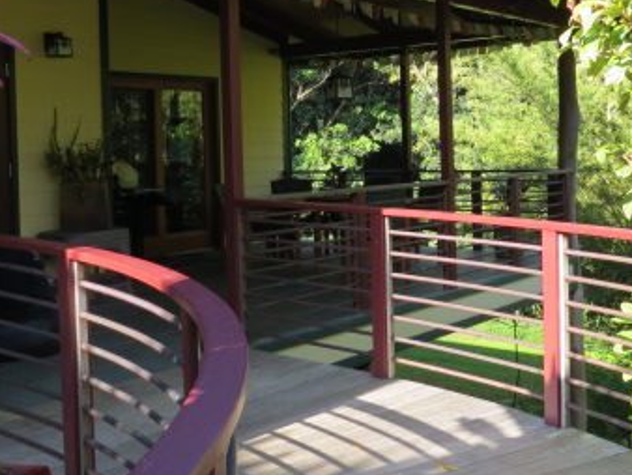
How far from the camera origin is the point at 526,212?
10.3m

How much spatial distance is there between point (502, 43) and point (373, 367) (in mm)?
7678

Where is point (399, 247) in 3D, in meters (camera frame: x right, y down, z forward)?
(0.72, 0.09, 8.03)

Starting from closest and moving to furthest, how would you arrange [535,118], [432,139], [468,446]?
[468,446] < [535,118] < [432,139]

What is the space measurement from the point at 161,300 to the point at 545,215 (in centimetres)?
518

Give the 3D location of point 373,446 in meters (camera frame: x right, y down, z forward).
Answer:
(0.25, 0.88, 4.03)

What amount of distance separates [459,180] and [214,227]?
2.94m

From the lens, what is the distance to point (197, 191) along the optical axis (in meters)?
9.97

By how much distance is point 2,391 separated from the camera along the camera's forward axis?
4782 millimetres

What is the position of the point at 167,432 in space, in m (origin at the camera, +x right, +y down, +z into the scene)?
(-0.20, 0.27, 1.32)

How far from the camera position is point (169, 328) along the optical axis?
19.9 feet

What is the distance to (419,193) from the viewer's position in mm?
11566

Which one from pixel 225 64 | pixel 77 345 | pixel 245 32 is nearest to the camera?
pixel 77 345

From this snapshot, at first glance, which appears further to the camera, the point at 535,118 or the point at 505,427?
the point at 535,118

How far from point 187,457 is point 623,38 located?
333 centimetres

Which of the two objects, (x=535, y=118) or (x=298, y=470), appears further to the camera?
(x=535, y=118)

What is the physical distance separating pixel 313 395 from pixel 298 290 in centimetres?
272

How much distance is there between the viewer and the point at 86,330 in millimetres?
3269

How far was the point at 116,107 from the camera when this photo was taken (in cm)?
902

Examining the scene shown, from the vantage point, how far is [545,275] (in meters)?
4.02

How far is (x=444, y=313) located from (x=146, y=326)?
2705mm

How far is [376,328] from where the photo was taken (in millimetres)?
4940

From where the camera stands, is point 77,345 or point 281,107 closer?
point 77,345
